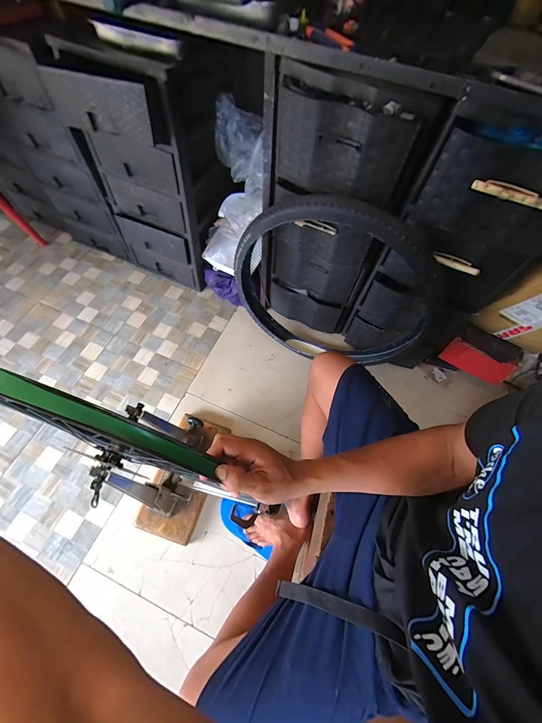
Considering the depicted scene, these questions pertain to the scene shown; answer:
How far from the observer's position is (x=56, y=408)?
28.5 centimetres

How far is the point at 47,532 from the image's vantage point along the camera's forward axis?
935 millimetres

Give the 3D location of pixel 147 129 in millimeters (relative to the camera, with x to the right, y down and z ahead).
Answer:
(-329, -619, 799)

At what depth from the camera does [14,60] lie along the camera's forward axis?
0.802 metres

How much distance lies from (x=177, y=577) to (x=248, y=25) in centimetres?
137.2

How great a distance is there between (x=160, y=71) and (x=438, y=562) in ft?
3.521

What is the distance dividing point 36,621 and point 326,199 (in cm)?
81.8

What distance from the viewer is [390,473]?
0.402 m

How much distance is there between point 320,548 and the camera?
0.607 meters

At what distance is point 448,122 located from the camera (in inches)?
22.98

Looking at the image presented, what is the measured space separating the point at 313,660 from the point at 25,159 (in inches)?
67.82

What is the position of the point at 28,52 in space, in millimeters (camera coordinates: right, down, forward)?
(-635, -806, 782)

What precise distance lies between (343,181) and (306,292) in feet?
1.461

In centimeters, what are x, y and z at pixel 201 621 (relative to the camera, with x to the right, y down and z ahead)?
(-20.1, 74.7, 86.1)

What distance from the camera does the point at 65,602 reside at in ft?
0.721

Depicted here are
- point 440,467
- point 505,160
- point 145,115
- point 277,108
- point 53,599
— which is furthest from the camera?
point 145,115

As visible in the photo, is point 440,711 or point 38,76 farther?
point 38,76

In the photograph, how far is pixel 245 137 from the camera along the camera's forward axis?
97.9cm

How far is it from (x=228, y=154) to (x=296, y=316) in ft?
2.059

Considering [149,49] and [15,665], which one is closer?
[15,665]

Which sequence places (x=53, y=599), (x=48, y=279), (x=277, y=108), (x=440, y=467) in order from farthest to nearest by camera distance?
1. (x=48, y=279)
2. (x=277, y=108)
3. (x=440, y=467)
4. (x=53, y=599)

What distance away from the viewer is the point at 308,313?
122.6 cm

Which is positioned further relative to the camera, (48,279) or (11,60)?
(48,279)
